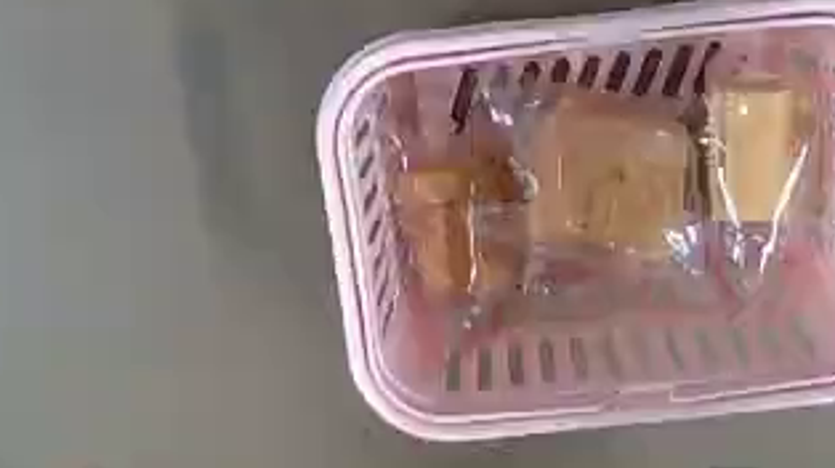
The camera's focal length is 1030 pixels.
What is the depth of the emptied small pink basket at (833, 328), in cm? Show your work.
Actual size ≈ 19.6 cm
Opposite edges: (606, 13), (652, 420)
Size in the image = √((652 - 606)² + (420 - 13)²) = 410 px
Depth = focal length · actual size / size in the image = 1030 · 19.6 / 410 = 49.2 cm
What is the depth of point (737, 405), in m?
0.493
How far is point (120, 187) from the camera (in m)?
0.635
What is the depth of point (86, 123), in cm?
62.6
